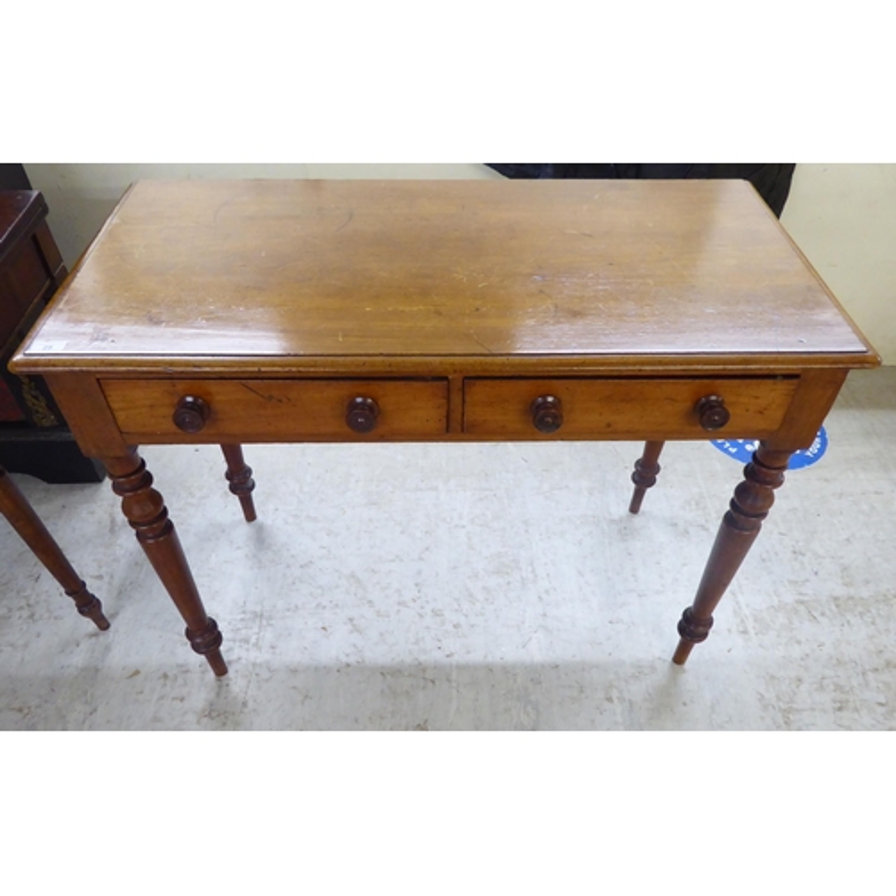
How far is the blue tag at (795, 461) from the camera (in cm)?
213.7
